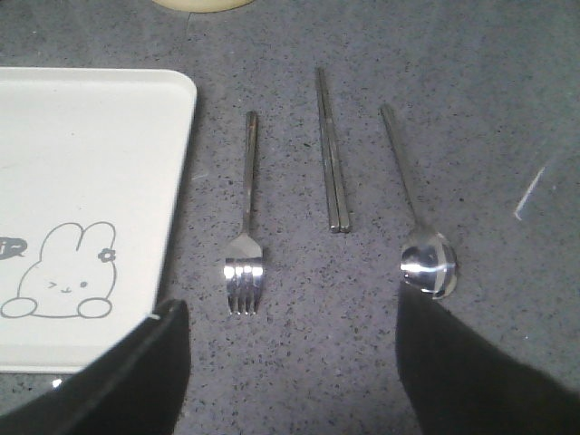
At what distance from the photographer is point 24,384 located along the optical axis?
0.249m

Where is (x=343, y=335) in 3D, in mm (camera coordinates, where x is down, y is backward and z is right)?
(77, -267, 34)

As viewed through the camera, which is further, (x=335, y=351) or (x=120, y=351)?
(x=335, y=351)

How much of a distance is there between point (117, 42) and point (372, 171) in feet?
0.967

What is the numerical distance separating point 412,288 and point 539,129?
197 mm

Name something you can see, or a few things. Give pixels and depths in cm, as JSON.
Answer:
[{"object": "tray", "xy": [91, 163], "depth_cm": 34.9}, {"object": "fork", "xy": [246, 218], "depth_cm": 31.8}, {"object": "chopsticks", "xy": [331, 163], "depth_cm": 35.1}, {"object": "spoon", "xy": [421, 246], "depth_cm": 30.5}]

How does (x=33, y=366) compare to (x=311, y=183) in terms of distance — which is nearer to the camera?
(x=33, y=366)

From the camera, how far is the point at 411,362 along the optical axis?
0.348 ft

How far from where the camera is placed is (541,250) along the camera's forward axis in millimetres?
303

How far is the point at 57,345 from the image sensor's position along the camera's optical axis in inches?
10.32

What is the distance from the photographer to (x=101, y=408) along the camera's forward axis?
68mm

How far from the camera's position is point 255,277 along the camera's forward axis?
0.950 ft

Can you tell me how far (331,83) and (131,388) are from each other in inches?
14.60

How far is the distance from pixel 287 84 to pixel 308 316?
22.7cm

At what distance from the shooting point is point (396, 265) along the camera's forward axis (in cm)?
29.6

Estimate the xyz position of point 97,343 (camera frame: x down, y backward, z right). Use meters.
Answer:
(0.080, -0.263, -0.111)

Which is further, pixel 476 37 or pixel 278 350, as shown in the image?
pixel 476 37

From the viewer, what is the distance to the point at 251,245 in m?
0.305
